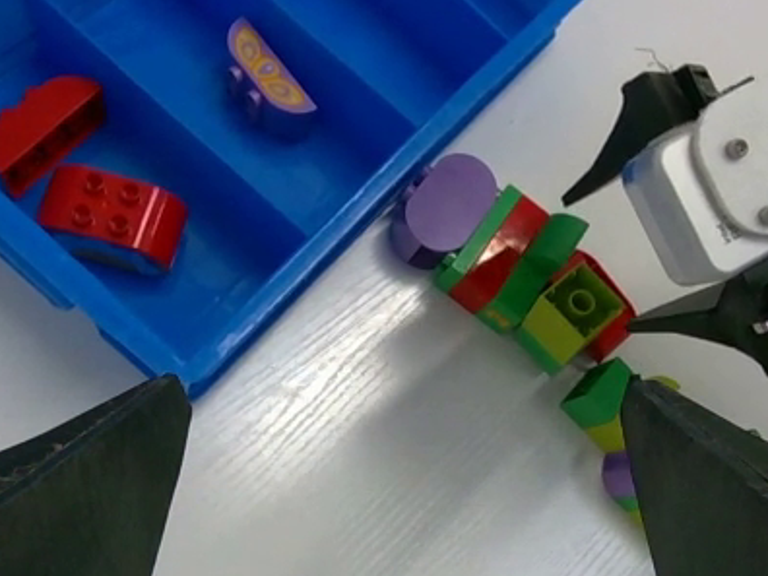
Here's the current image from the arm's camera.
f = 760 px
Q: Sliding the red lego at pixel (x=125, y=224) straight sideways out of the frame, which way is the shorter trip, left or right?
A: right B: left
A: B
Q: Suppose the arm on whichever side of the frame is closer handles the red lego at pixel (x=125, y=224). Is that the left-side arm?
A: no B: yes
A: B
